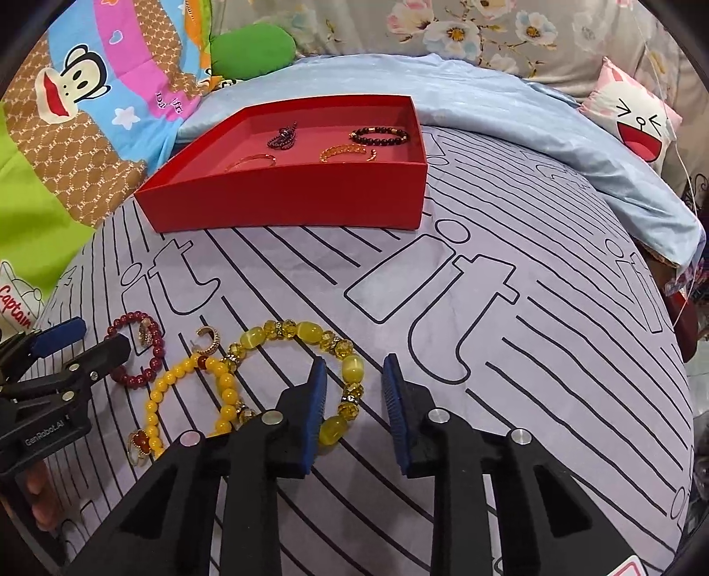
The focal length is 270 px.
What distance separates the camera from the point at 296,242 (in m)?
0.18

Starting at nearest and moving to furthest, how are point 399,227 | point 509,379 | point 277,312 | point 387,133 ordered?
point 509,379 → point 277,312 → point 399,227 → point 387,133

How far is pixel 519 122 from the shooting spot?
0.29m

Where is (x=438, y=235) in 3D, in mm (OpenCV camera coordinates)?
(57, -43, 179)

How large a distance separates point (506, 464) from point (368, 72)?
75.2 centimetres

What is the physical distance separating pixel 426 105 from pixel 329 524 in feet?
1.44

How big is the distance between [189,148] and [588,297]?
391mm

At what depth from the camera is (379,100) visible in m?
0.29

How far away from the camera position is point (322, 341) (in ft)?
0.44

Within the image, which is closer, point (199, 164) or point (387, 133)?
point (199, 164)

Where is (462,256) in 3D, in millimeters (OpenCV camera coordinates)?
(70, -27, 168)

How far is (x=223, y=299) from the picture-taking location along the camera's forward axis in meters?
0.16

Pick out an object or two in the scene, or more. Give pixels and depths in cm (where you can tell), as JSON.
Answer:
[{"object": "red tray", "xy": [288, 204], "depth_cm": 17.4}, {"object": "yellow bracelet", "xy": [306, 354]}, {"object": "striped grey bed", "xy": [509, 265], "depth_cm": 16.1}]

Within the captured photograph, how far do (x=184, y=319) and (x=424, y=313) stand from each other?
0.477 ft

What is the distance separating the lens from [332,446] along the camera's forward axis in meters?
0.11

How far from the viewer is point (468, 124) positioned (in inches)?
11.79

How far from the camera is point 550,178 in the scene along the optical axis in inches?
9.57
